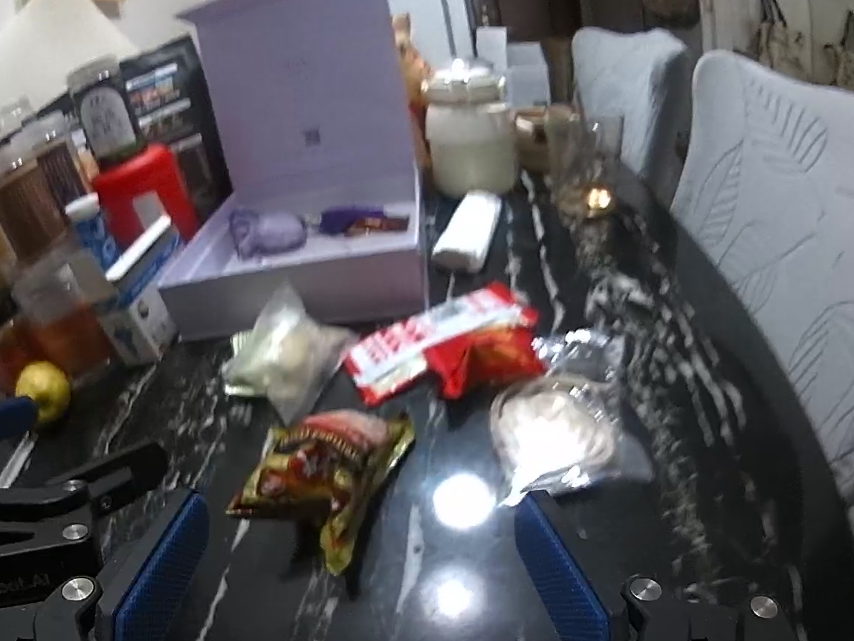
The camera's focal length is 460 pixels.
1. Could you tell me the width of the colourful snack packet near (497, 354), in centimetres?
My estimate is 3.2 centimetres.
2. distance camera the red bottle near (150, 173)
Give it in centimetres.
I'd estimate 39.3 centimetres.
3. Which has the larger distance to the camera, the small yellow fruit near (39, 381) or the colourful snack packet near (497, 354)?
The small yellow fruit.
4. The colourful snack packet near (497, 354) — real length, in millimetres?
It's about 61 millimetres long.
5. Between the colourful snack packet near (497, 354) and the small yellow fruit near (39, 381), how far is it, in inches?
roughly 14.0 inches
